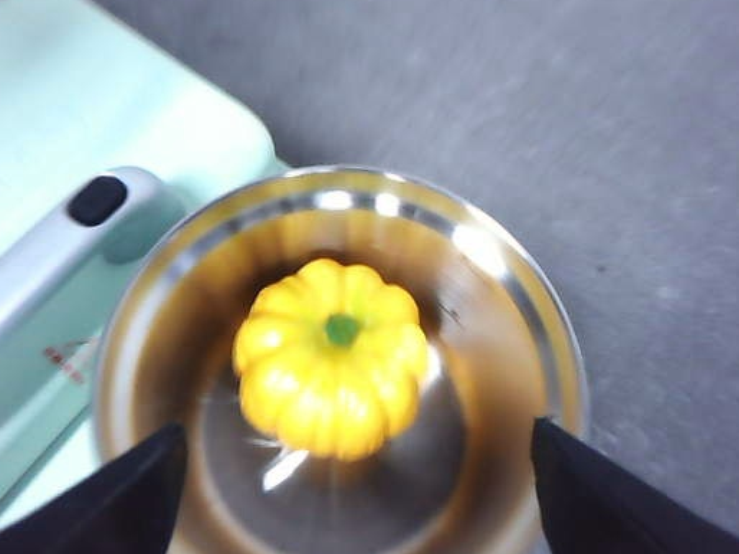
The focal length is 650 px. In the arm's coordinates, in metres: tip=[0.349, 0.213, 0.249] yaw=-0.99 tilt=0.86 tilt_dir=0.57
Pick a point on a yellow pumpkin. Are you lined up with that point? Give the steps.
Yellow pumpkin: pixel (332, 359)
Spot straight below the gripper: (350, 537)
Gap right in the picture: about -0.008 m
Gap up in the picture: about 0.059 m
Picture right, in the arm's axes = (cos(yaw), sin(yaw)) = (cos(-0.99), sin(-0.99)) = (0.549, -0.836)
Picture up, in the arm's axes = (-sin(yaw), cos(yaw)) = (0.836, 0.549)
Move = gap right * picture right + gap up * picture up = -0.008 * (0.549, -0.836) + 0.059 * (0.836, 0.549) = (0.045, 0.039) m
Goal = tip + move = (0.349, 0.213) + (0.045, 0.039) = (0.394, 0.252) m
Distance to move = sqrt(0.045^2 + 0.039^2) = 0.060 m
Lined up (within 0.02 m)? 0.060 >= 0.02, so no
